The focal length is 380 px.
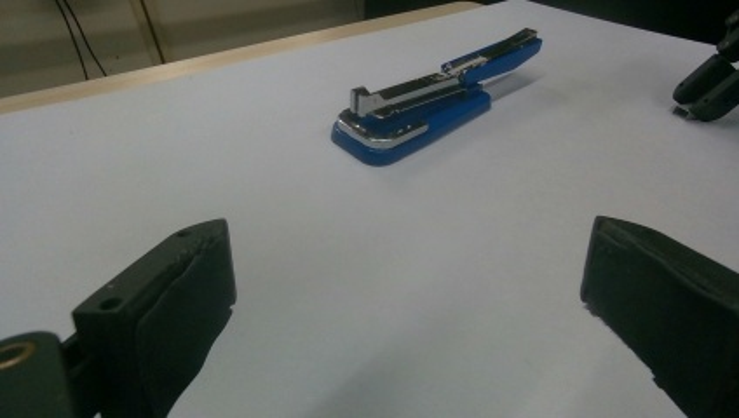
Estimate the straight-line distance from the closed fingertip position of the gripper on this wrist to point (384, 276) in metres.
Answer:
0.08

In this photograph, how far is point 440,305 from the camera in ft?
0.57

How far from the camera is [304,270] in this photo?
18.7 centimetres

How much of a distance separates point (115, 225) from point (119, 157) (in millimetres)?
71

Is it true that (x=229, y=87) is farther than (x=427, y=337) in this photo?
Yes

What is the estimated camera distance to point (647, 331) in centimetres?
7.4

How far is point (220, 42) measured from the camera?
1.42 metres

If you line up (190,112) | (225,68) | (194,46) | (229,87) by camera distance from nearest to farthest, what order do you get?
(190,112) → (229,87) → (225,68) → (194,46)

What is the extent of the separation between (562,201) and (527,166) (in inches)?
1.45

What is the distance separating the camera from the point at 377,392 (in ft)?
0.47

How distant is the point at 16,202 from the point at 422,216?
236mm

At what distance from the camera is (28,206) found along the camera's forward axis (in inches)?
8.57

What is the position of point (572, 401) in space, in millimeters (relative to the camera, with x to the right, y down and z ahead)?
(77, 73, 142)

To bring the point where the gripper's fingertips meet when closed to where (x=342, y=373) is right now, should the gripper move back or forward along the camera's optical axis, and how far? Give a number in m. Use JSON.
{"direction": "forward", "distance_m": 0.036}

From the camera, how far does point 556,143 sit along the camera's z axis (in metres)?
0.28

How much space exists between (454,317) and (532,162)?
0.14 m

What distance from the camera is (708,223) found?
0.22 m

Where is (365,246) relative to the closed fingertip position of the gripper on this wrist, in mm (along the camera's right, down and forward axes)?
(-12, 12, 86)

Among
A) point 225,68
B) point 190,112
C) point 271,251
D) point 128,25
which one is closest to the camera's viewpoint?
point 271,251

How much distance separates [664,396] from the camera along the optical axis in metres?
0.14

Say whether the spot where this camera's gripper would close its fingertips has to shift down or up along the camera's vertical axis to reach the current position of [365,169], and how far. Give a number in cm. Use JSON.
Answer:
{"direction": "up", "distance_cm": 3.3}

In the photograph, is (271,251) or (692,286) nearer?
(692,286)

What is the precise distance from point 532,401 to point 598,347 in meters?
0.04

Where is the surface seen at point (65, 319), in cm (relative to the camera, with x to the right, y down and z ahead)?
(-13.4, 4.8, 16.4)

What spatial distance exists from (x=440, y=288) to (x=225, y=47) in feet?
5.04

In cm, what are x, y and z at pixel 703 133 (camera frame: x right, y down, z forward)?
(25.9, -5.9, 29.2)

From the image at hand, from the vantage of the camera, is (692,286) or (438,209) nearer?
(692,286)
